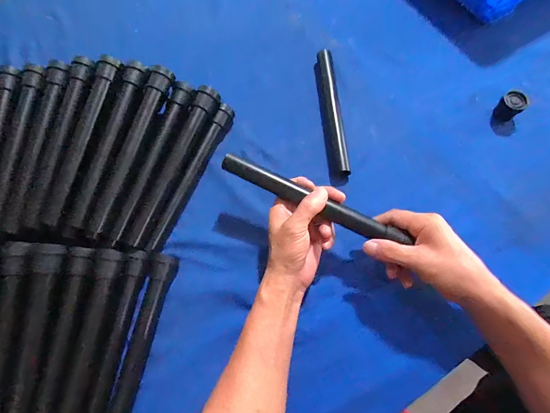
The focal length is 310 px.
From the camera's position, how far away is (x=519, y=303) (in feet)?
1.03

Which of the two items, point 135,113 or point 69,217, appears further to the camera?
point 135,113

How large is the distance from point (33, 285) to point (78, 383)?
12.7 cm

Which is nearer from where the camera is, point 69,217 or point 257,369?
point 257,369

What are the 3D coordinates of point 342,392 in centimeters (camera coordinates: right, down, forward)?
(8.4, 23.2, 38.7)

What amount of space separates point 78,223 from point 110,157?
0.10 meters

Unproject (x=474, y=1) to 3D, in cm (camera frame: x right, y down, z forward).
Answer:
(33.3, -34.2, 51.9)

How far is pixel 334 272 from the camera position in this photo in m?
0.41

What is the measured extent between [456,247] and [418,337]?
132 millimetres

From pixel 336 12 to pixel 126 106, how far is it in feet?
1.30

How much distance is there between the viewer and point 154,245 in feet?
1.38

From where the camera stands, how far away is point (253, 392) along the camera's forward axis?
1.071 feet

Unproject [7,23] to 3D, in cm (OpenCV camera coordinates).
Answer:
(-52.1, -35.6, 60.5)

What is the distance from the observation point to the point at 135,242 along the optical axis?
0.41m

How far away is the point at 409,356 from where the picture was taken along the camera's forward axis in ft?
1.25

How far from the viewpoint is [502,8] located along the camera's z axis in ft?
1.63

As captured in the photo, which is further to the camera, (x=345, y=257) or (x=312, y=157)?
(x=312, y=157)

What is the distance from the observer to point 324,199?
362mm

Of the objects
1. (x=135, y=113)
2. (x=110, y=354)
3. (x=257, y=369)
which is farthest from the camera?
(x=135, y=113)

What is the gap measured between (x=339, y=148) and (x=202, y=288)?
278 millimetres

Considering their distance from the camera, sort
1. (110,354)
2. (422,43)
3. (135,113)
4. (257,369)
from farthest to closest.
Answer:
(422,43), (135,113), (110,354), (257,369)

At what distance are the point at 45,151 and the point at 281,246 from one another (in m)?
0.35

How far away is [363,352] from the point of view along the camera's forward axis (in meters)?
0.39
